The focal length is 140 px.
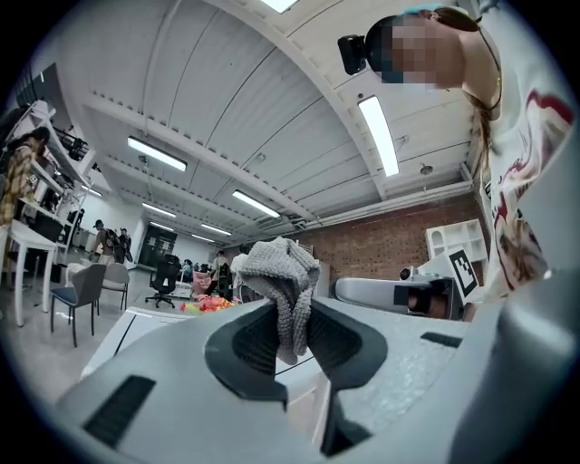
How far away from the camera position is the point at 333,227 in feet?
11.809

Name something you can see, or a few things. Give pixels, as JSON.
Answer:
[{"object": "grey knitted cloth", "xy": [283, 267]}]

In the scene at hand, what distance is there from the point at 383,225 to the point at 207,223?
249.31 inches

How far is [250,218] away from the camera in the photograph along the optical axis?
4.761 m

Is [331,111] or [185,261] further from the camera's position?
[185,261]

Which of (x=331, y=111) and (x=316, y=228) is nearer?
(x=331, y=111)

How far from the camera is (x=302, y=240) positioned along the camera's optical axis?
421.3 centimetres

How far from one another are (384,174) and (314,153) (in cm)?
132.6

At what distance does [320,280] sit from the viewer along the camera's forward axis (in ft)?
9.252

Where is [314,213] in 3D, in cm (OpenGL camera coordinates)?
(67.4, 48.6, -395.9)

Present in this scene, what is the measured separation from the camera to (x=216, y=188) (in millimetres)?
3188

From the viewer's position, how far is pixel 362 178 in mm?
2351

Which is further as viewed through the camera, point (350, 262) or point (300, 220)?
point (300, 220)

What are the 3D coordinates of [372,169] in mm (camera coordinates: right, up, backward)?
(1309, 988, -1925)

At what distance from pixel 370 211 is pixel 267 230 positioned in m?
3.425

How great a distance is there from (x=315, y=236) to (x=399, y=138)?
3.003m

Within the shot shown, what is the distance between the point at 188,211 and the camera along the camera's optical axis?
15.182 feet

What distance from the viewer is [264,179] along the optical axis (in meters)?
2.783
